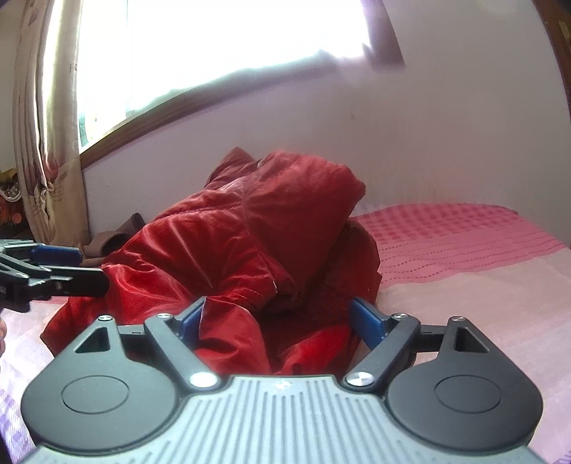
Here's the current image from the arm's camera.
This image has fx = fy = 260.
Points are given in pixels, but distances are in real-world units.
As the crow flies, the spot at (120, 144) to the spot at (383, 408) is 929mm.
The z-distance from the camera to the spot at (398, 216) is 509mm.
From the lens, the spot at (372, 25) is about 487mm away.
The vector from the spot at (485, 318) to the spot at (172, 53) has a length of 975mm.
